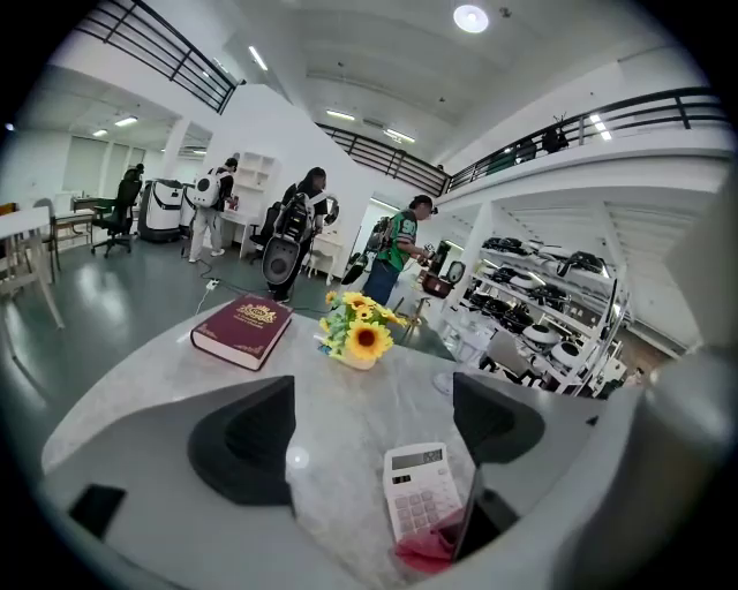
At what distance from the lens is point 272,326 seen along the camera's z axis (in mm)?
375

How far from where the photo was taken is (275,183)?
264.8cm

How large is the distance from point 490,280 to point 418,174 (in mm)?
3647

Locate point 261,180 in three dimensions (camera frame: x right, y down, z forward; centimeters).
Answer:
(-206.8, -208.1, 256.3)

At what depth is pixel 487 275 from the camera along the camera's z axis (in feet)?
7.096

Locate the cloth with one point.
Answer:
(427, 551)

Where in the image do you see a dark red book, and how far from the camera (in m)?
[242, 327], 0.324 m

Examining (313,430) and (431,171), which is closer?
(313,430)

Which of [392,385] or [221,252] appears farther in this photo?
[221,252]

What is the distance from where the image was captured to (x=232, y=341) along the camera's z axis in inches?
10.94

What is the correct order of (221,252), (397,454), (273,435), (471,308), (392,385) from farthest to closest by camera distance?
1. (221,252)
2. (471,308)
3. (392,385)
4. (397,454)
5. (273,435)

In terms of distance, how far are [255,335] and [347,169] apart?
3464 mm

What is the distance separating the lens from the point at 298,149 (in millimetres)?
2471

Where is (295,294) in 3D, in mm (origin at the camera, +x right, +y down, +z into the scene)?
(-1104, 19, 2360)

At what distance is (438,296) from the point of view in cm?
188.7

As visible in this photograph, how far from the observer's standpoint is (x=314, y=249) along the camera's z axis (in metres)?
3.001

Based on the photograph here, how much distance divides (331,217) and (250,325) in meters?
3.021

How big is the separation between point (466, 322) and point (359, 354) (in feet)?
8.092

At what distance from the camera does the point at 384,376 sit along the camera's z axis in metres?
0.435

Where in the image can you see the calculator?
(421,490)
